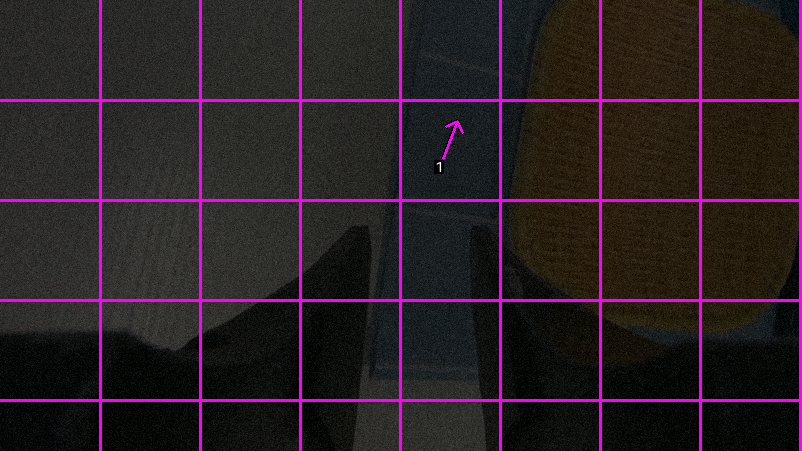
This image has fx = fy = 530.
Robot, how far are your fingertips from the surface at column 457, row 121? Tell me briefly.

The gap is 14.6 cm.

